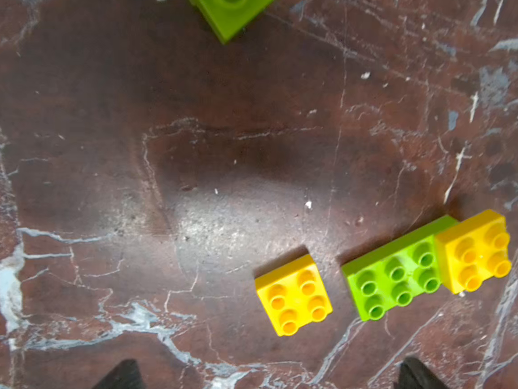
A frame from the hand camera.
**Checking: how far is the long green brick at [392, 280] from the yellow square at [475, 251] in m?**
0.042 m

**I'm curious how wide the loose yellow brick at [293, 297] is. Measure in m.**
0.032 m

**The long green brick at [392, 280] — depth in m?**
0.154 m

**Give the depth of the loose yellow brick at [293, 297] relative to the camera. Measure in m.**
0.153 m

